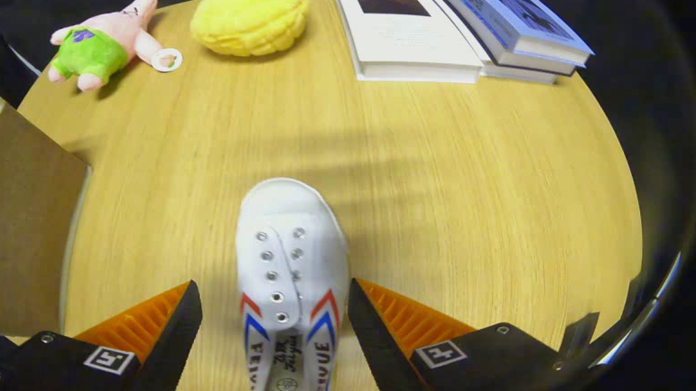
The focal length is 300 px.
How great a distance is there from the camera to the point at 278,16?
10.84 inches

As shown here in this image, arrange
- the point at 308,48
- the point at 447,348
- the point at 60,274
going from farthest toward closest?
the point at 308,48
the point at 60,274
the point at 447,348

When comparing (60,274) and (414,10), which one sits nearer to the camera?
(60,274)

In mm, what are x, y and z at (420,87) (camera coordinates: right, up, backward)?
(91, 140, -319)

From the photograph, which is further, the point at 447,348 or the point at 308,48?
the point at 308,48

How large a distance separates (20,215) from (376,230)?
33.6 cm

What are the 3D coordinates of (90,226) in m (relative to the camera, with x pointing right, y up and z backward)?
(-0.271, -0.048, -0.229)

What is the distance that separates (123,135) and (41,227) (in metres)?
0.167

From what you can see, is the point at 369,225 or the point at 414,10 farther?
the point at 414,10

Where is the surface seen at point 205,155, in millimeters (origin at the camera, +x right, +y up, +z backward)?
(-144, 45, -273)

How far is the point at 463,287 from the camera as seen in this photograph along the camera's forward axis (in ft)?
0.771

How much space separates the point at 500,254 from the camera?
0.811 ft

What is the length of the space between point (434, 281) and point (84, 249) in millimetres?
349

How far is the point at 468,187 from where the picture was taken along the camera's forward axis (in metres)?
0.271

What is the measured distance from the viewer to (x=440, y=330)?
0.107 meters

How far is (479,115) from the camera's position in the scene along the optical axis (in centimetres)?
30.7

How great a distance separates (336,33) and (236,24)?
14.7 cm

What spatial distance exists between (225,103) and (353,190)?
0.188 metres

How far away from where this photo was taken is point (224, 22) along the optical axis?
0.860ft

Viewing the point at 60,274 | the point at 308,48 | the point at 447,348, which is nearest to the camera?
the point at 447,348

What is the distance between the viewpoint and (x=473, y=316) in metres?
0.225

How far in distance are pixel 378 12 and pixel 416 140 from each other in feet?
0.758

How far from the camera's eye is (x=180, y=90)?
0.310 meters
